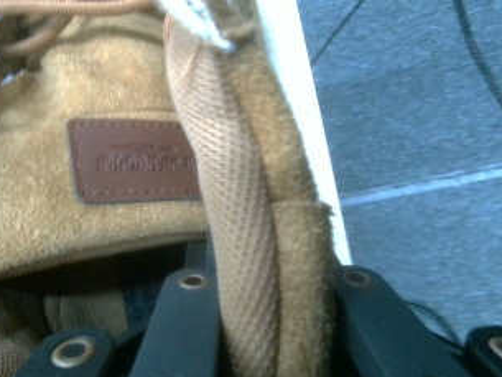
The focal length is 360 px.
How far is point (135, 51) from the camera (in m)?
0.111
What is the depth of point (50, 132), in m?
0.094
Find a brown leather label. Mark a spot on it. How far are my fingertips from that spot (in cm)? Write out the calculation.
Where the fingertips would meet: pixel (248, 218), depth ≈ 11.2 cm
Brown leather label: pixel (134, 162), depth ≈ 9.7 cm
Ahead = object depth − fingertip depth = 9.7 − 11.2 = -1.5 cm
Right of the fingertips ≈ -3.2 cm
Down from the fingertips ≈ -1.6 cm
Distance = √(ahead² + right² + down²) = √((-1.5)² + (-3.2)² + (-1.6)²) = 3.9 cm
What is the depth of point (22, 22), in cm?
10.6
